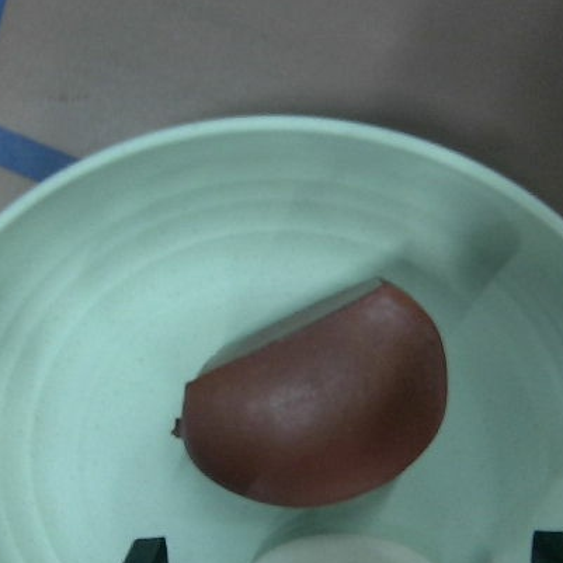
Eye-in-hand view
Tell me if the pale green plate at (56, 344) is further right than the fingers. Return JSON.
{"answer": false}
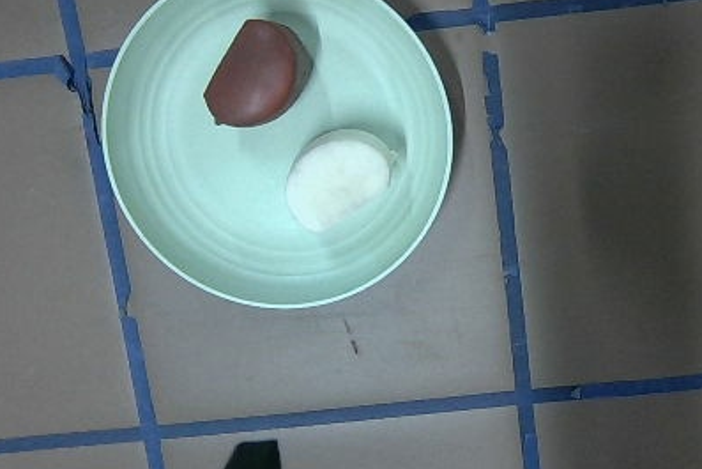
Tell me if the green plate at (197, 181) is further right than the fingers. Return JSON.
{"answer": false}
